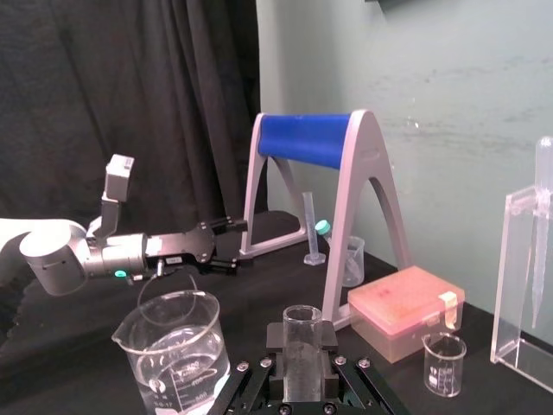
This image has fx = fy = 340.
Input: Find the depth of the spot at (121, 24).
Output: 109.5cm, roughly.
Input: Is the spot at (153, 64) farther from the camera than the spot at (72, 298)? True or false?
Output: True
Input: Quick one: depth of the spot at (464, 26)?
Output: The depth is 62.9cm.
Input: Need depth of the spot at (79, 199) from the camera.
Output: That's 120.2cm.
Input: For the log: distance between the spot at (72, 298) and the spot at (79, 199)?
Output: About 69.0cm apart.
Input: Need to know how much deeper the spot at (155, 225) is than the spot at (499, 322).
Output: That's about 95.8cm.
